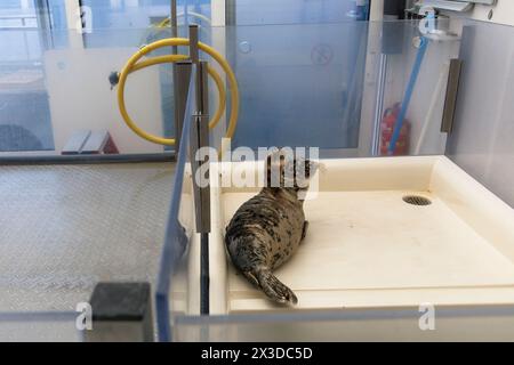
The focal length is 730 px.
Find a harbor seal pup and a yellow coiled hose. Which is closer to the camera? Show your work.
Harbor seal pup: at (271, 225), depth: about 250.8 cm
Yellow coiled hose: at (174, 58), depth: about 316.9 cm
Depths: 250.8 < 316.9
Answer: harbor seal pup
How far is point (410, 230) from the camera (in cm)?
274.4
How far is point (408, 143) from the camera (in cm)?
361.8
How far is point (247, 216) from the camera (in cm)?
255.3
